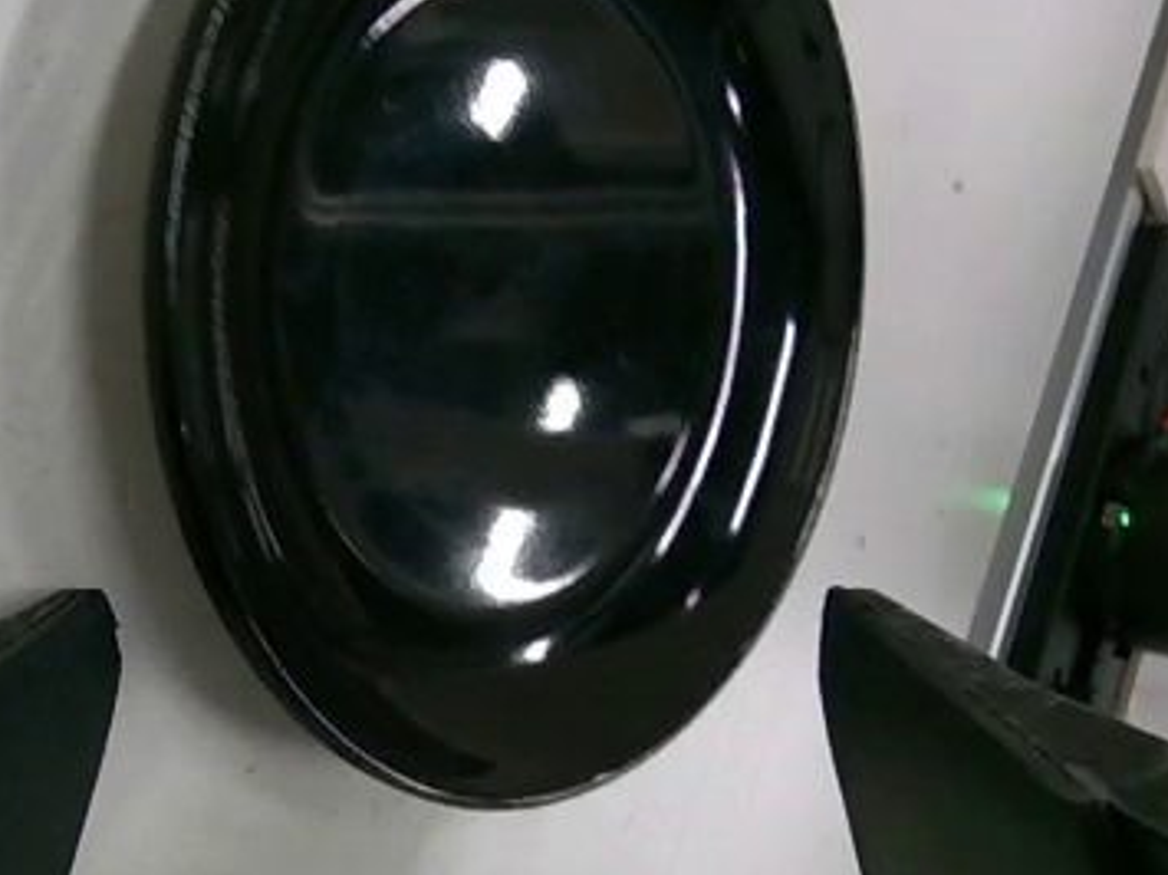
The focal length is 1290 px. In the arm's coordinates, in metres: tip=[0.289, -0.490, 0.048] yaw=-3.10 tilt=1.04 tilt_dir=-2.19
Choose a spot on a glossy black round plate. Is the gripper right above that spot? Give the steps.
Glossy black round plate: at (508, 268)
Going straight down, the gripper lands at: (367, 594)
Error right in the picture ≈ 0.029 m
Error up in the picture ≈ 0.040 m
Picture right, in the arm's axes = (cos(yaw), sin(yaw)) = (cos(-3.10), sin(-3.10)) = (-0.999, -0.042)
Picture up, in the arm's axes = (-sin(yaw), cos(yaw)) = (0.042, -0.999)
Move = error right * picture right + error up * picture up = 0.029 * (-0.999, -0.042) + 0.040 * (0.042, -0.999) = (-0.027, -0.041) m
Target = tip + move = (0.289, -0.490) + (-0.027, -0.041) = (0.262, -0.531) m
Length of the move = sqrt((-0.027)^2 + (-0.041)^2) = 0.049 m
Lined up (within 0.02 m)? 0.049 >= 0.02, so no
